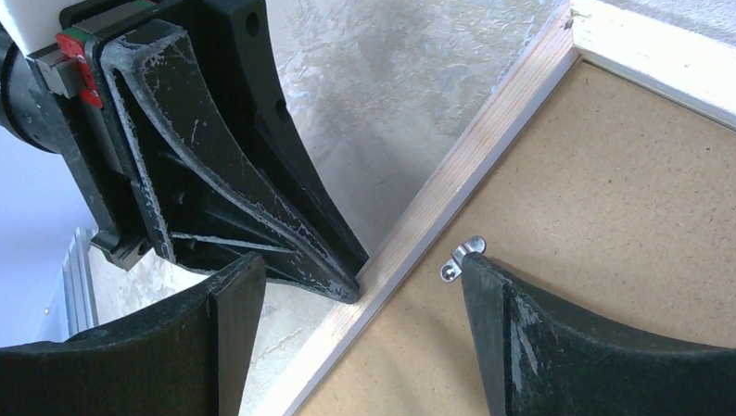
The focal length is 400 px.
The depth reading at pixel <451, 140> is 0.18 m.
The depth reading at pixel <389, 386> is 0.17 m.
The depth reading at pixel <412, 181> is 0.19 m.
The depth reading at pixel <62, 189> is 0.51 m.
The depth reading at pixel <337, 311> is 0.19 m.
